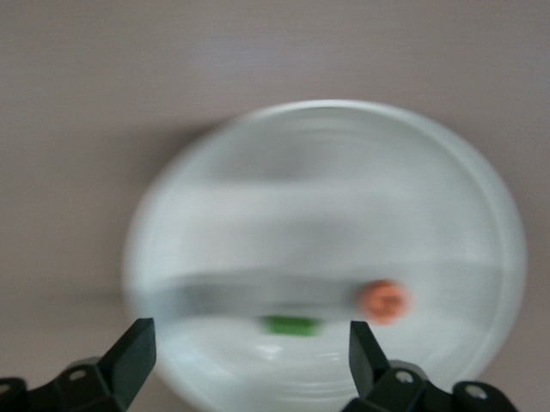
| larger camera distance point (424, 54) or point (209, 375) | Point (209, 375) |
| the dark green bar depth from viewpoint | 19.6cm |
